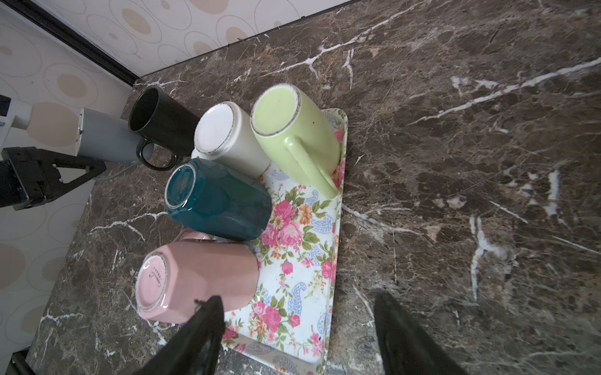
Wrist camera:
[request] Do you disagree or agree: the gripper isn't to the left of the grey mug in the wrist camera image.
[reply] agree
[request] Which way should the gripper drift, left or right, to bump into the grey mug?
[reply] left
